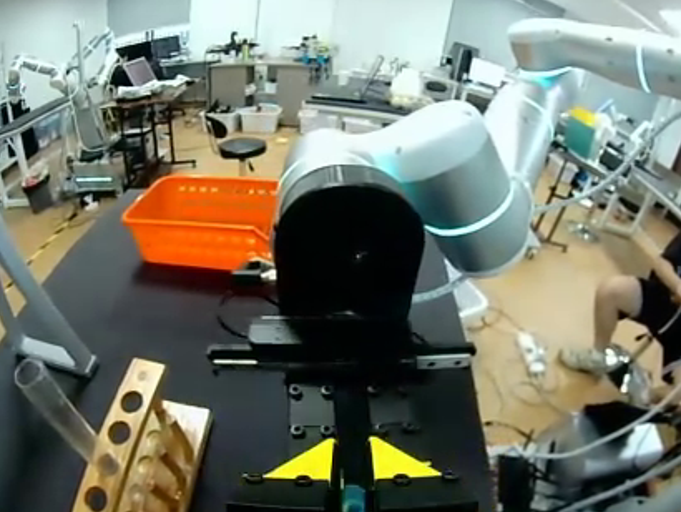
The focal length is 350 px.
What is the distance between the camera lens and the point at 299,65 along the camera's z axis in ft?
10.820

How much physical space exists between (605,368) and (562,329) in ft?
1.124

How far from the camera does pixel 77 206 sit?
2.143 meters

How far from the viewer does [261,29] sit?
4.138 metres

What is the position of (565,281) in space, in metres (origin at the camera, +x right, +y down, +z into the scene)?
(1.476, 0.119, 1.986)

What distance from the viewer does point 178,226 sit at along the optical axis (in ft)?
1.500

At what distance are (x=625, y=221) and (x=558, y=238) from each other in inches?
71.85

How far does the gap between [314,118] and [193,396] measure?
3.388 meters

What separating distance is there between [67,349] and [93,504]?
0.178m

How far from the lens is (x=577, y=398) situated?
1247 millimetres

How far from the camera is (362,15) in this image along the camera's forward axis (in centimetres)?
402.3

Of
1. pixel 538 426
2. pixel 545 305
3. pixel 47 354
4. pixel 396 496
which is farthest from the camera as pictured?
pixel 545 305

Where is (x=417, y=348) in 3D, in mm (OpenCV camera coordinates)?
(40, 47, 174)

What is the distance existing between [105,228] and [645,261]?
4.000m

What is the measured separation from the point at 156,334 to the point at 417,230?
380 mm

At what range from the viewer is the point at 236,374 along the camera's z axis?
371mm

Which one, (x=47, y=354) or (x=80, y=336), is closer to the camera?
(x=47, y=354)

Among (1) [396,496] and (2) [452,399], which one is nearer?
(1) [396,496]

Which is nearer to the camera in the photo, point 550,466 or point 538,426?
point 550,466

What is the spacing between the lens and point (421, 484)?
76 millimetres

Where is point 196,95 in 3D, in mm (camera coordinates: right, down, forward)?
(-2074, -2414, 4500)

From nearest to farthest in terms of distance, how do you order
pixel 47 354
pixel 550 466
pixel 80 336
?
pixel 47 354, pixel 80 336, pixel 550 466

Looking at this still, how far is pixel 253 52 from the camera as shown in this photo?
3.734 meters
